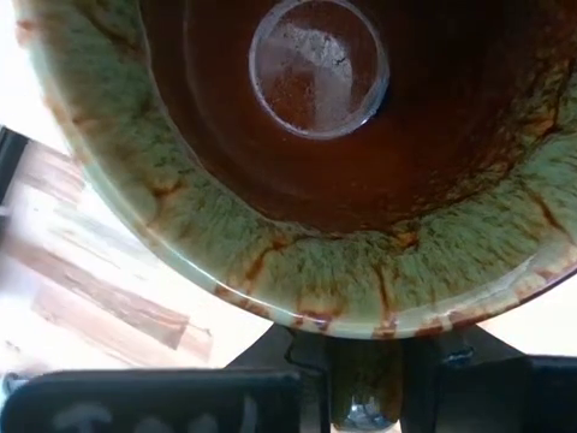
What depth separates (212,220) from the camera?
7.2cm

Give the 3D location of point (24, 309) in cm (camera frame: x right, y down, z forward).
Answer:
(-31.2, 11.1, 48.0)

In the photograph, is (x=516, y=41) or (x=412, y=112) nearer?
(x=516, y=41)

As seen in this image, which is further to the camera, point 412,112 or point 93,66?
point 412,112

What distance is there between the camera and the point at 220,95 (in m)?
0.118

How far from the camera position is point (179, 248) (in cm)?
6.5

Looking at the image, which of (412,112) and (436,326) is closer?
(436,326)

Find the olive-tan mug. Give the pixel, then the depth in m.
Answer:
(325,181), 0.120 m

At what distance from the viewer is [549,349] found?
1.066 ft

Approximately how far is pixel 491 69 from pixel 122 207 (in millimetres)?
98

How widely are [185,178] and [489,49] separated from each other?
0.089 metres

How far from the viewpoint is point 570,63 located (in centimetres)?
7.7

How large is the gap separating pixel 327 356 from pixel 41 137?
312mm

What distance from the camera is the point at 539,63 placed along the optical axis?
8.6 centimetres

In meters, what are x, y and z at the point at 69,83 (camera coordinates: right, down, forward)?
(-0.035, -0.021, 0.065)

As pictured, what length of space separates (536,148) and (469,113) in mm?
35

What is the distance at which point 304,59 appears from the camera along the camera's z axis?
13.8 centimetres

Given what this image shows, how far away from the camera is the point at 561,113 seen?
0.075 metres
